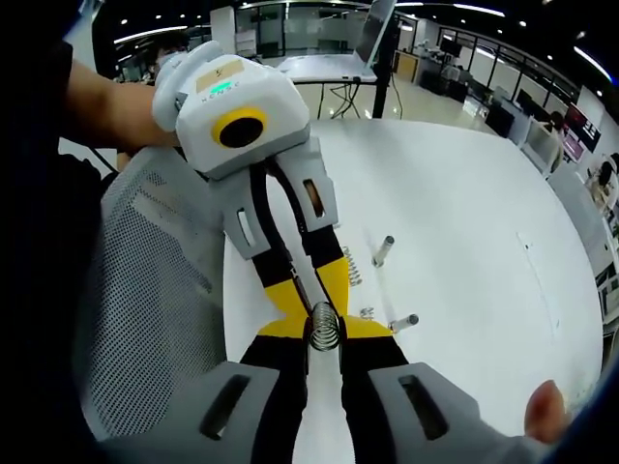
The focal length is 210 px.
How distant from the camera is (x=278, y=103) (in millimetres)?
78

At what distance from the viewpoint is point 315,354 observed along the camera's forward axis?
7.89 inches

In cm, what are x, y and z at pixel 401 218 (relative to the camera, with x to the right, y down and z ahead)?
(13.7, -1.8, 31.1)

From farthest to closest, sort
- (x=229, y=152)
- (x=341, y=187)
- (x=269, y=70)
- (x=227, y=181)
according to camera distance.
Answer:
1. (x=341, y=187)
2. (x=227, y=181)
3. (x=229, y=152)
4. (x=269, y=70)

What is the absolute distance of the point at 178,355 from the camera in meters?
0.164

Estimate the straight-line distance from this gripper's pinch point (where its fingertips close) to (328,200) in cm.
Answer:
8.1

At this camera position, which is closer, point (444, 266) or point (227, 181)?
point (227, 181)

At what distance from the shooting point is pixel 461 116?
2.835m

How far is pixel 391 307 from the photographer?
230 mm

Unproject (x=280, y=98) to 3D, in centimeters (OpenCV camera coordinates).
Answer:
(-1.6, -5.8, 7.6)

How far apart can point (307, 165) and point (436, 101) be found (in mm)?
4687

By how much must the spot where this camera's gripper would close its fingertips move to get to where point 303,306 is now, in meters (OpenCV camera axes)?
(-0.013, -0.011, 0.004)

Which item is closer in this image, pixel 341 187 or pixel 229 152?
pixel 229 152

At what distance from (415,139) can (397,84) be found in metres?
4.562

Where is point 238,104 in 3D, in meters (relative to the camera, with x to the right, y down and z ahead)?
(-0.032, -0.052, 0.069)

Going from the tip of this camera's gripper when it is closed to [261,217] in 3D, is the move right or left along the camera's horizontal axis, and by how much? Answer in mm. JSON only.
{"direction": "left", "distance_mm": 41}

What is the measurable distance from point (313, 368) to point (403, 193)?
1.023 ft

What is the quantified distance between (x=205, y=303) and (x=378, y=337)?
0.264m

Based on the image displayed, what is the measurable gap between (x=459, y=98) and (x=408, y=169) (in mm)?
5291

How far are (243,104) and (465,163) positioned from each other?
0.565 meters

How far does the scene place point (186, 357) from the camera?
6.84 inches

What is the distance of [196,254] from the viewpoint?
0.268m

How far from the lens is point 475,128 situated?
259.9 centimetres

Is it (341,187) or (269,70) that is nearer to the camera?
(269,70)

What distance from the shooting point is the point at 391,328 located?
214 mm

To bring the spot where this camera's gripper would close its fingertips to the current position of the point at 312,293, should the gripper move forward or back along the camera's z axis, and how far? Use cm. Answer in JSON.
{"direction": "forward", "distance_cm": 11.8}

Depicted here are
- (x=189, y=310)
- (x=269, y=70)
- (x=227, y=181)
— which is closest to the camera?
(x=269, y=70)
